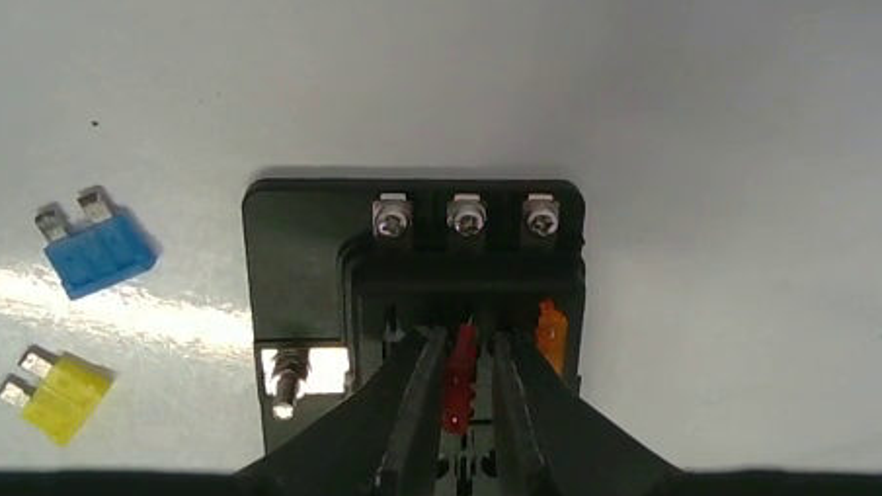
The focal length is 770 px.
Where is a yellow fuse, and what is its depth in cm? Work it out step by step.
Position in the image: (71, 389)
Endpoints: (19, 361), (88, 412)
Span in the image = sqrt((88 - 19)**2 + (412 - 361)**2) = 86 px
True span ~ 1.8 cm
Depth = focal length * true span / span in the image = 770 * 1.8 / 86 = 16.1 cm
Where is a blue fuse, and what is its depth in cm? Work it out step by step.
Position in the image: (106, 252)
Endpoints: (50, 260), (134, 223)
Span in the image = sqrt((134 - 50)**2 + (260 - 223)**2) = 92 px
True span ~ 1.9 cm
Depth = focal length * true span / span in the image = 770 * 1.9 / 92 = 15.9 cm
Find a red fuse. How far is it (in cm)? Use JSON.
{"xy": [461, 370], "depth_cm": 15.0}
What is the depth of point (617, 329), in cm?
17.9
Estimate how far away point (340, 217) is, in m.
0.156
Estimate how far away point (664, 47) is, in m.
0.152
